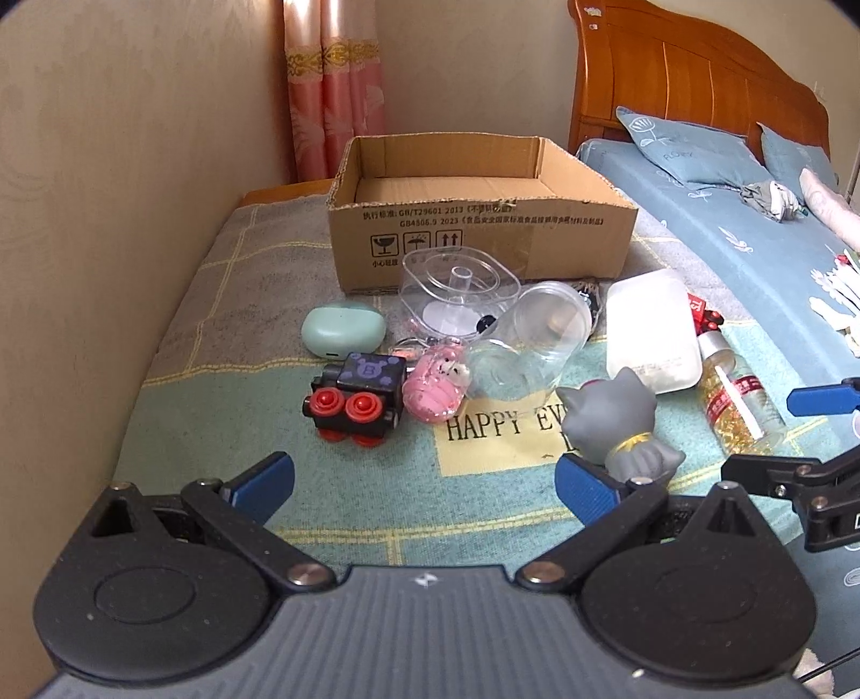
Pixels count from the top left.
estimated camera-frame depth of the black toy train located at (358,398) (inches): 8.4
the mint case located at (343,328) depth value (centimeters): 26.6
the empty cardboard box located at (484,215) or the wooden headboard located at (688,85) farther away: wooden headboard
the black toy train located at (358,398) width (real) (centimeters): 5.3
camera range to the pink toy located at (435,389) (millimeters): 224
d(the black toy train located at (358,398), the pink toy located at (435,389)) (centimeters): 4.3
